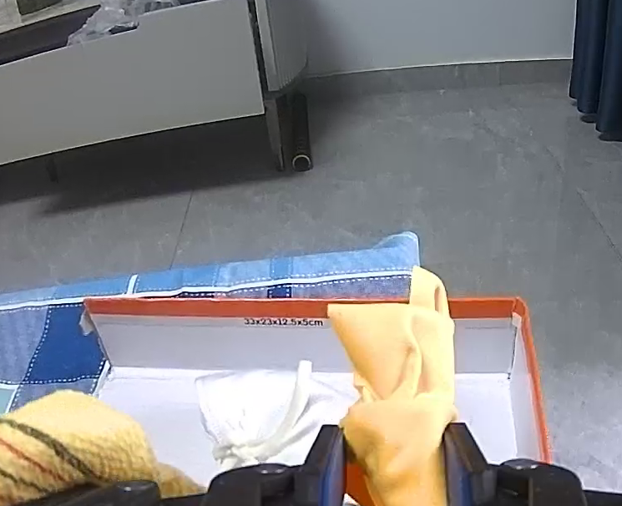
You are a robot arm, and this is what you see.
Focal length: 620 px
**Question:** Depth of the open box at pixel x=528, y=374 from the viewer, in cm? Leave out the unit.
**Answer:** 24.6

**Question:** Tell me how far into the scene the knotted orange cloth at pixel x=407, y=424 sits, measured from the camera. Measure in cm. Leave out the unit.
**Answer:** 13.4

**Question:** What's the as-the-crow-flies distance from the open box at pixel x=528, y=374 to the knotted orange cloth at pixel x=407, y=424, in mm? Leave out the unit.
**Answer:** 133

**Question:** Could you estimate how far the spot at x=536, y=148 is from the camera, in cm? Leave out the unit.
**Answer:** 130.0

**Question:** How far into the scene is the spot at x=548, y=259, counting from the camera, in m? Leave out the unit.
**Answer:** 0.987

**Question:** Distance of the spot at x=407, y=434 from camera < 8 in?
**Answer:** yes

